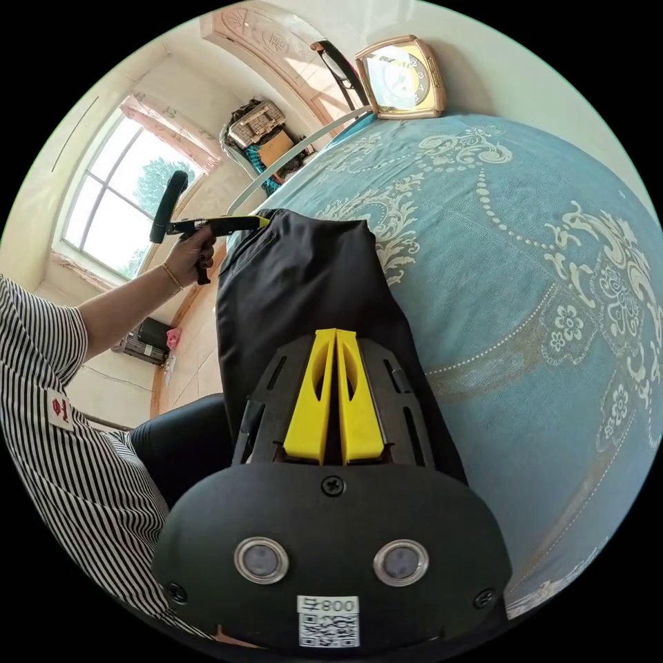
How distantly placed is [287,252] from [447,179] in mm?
389

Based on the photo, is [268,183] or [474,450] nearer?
[474,450]

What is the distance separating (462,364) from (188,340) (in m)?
3.608

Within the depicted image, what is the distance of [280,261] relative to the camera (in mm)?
417

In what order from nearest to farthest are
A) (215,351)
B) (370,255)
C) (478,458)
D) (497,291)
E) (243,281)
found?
(478,458), (497,291), (370,255), (243,281), (215,351)

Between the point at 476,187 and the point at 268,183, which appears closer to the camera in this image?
the point at 476,187

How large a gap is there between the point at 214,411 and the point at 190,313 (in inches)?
148.42

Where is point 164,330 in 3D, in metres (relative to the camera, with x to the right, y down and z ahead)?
(-3.579, -0.118, 3.129)

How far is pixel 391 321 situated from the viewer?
0.222 meters

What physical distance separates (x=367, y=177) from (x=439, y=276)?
406 mm

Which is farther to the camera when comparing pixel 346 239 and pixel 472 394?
pixel 346 239

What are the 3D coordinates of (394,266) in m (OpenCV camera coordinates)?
(0.093, -0.106, 0.278)

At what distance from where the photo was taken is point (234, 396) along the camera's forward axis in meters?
0.311

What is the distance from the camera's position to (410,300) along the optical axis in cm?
24.5

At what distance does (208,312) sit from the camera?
2.540m

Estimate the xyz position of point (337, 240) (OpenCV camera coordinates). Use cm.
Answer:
(0.6, -17.6, 33.2)

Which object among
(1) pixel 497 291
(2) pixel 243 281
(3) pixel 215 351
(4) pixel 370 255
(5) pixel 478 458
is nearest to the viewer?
(5) pixel 478 458

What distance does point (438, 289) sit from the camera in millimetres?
228

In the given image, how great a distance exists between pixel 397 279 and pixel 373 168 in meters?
0.435

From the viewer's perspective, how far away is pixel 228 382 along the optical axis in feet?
1.080

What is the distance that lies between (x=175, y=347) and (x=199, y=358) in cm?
153.5

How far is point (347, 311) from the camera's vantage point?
0.265 metres

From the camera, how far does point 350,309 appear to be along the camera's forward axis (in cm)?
26.3
